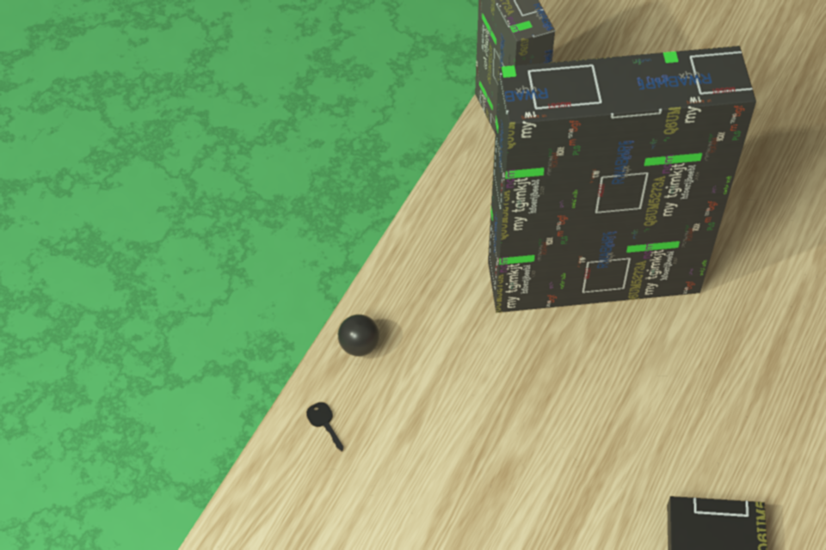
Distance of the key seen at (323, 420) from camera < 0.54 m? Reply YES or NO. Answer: NO
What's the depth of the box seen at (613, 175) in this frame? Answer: 1.24 m
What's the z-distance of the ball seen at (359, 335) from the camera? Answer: 1.36 m
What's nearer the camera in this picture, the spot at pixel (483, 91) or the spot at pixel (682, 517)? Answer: the spot at pixel (682, 517)
